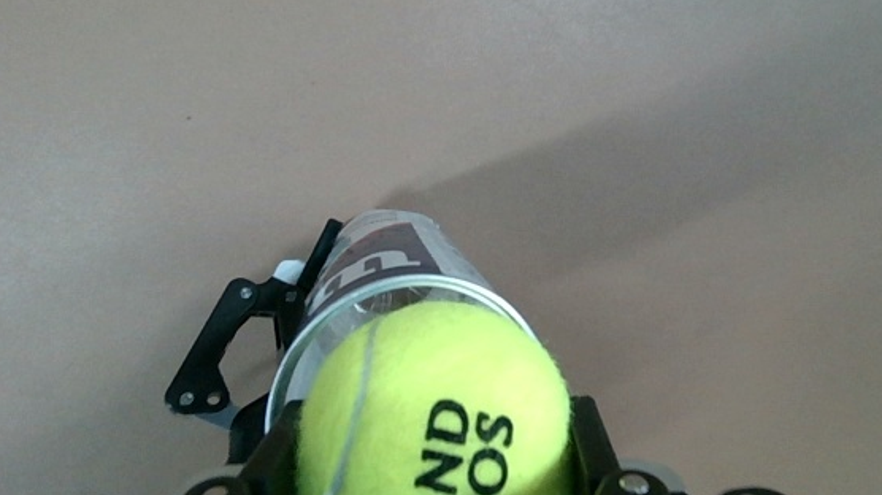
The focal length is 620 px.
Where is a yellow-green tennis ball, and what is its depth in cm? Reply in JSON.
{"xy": [433, 459], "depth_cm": 12.3}
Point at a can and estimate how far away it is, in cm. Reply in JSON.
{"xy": [387, 276], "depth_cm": 17.3}
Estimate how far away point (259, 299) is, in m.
0.282
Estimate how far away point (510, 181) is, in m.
0.363
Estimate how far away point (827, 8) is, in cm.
37.3
